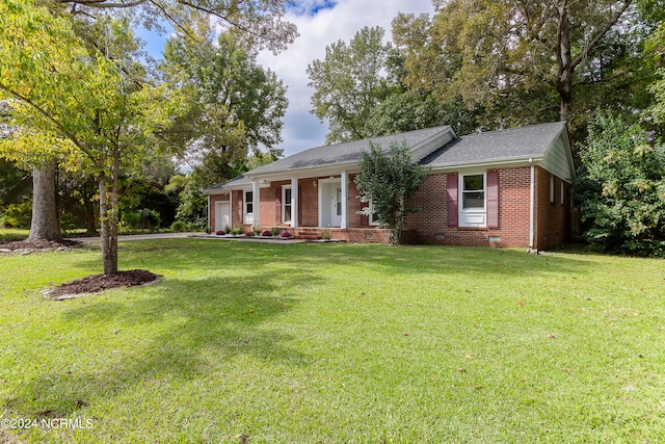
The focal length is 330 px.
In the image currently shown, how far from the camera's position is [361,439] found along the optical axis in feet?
6.35

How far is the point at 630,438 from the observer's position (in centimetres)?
192

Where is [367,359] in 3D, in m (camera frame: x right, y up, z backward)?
(0.31, -1.21, -2.88)

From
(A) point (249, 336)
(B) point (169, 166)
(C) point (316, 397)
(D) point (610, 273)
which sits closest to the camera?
(C) point (316, 397)

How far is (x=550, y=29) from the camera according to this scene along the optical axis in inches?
638

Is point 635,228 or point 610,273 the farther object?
point 635,228

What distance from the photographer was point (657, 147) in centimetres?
958

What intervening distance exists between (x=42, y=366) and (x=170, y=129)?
1233 cm

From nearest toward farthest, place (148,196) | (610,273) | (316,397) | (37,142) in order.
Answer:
(316,397) → (37,142) → (610,273) → (148,196)

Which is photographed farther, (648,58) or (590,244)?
(648,58)

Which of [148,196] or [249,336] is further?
[148,196]

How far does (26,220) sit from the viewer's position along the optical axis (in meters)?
21.1

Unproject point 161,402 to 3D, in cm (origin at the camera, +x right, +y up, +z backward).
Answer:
(-119, -126, -229)

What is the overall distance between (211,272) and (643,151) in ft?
39.7

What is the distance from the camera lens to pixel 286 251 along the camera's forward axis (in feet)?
34.1

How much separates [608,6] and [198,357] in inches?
878

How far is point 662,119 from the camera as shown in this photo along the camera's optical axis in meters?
12.2

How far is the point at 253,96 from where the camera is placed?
98.3 feet

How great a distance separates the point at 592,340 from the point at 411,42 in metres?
20.1

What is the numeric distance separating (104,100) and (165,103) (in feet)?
3.25

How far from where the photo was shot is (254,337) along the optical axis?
338 centimetres

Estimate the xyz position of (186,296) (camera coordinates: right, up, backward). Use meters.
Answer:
(-2.20, -1.13, -4.93)

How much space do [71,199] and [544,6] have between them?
29005mm
